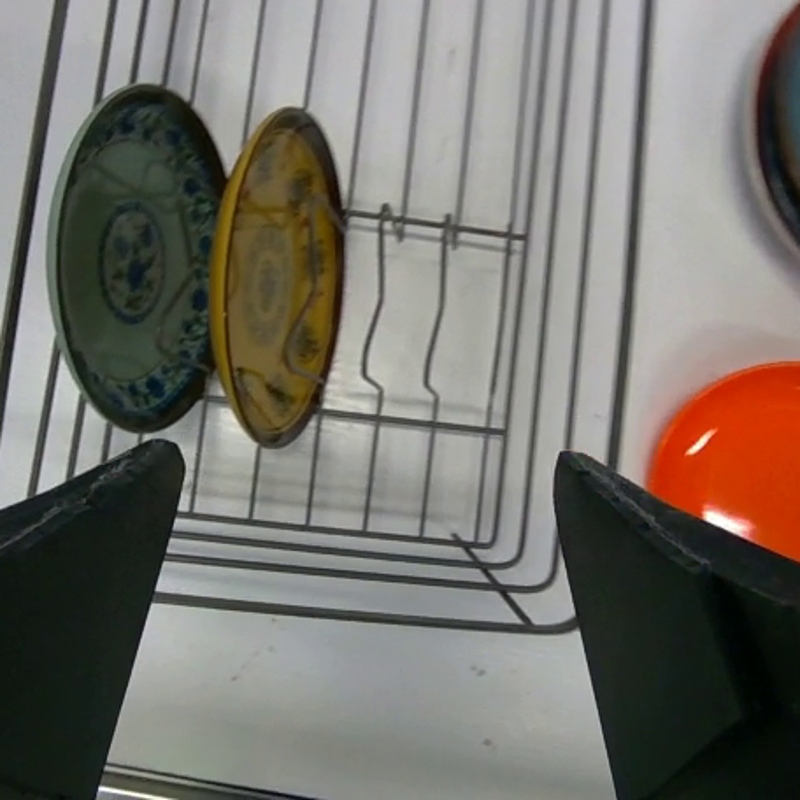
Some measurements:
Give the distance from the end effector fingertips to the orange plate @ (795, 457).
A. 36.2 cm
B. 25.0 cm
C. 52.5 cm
A.
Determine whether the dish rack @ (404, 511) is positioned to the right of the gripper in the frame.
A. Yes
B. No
A.
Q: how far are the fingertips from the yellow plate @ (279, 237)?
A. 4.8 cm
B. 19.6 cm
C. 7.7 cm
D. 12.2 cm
B.
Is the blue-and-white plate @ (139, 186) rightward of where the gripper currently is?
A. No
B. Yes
A.
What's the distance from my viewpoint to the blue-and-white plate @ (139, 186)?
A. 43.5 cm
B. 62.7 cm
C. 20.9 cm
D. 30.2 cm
D.
